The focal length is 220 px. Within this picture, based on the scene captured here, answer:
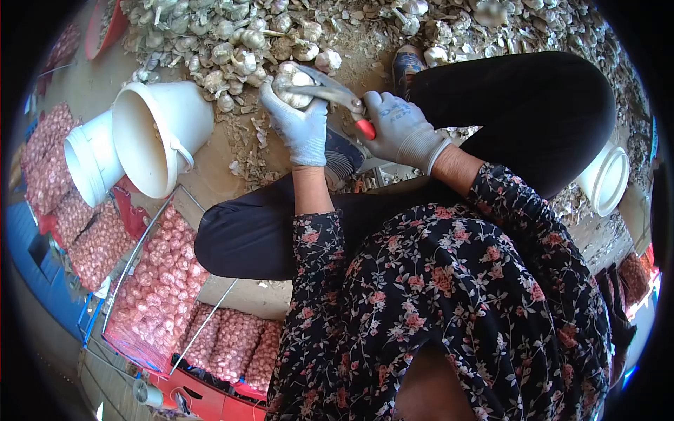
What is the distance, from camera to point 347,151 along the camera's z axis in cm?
51.6

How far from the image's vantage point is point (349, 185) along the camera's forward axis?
62.7 cm

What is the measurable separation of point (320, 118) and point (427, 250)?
0.221 metres

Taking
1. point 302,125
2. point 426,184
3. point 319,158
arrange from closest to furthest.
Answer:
point 302,125 → point 319,158 → point 426,184

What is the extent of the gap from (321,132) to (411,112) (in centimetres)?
13.0

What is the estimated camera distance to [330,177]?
510 millimetres

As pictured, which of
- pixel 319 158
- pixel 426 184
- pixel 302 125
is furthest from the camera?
pixel 426 184

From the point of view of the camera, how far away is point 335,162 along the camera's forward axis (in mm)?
503

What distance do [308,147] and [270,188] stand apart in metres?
0.184

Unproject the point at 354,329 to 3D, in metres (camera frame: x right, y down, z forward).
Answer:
(0.017, 0.111, 0.194)

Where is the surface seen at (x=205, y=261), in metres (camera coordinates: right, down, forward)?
(-0.271, 0.090, 0.375)

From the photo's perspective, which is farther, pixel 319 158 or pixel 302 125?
pixel 319 158

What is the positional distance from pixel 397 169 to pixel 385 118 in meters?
0.374

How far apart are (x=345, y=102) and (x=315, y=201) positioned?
0.151 meters

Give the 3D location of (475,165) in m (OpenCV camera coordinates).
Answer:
(0.175, -0.066, 0.229)

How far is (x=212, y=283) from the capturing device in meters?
1.319

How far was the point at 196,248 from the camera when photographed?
0.371 meters

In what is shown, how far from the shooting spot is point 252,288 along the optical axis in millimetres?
1208

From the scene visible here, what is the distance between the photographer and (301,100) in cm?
25.9

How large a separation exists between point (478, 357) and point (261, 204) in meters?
0.403

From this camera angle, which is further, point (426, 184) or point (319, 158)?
point (426, 184)

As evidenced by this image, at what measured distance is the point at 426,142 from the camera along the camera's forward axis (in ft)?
0.811
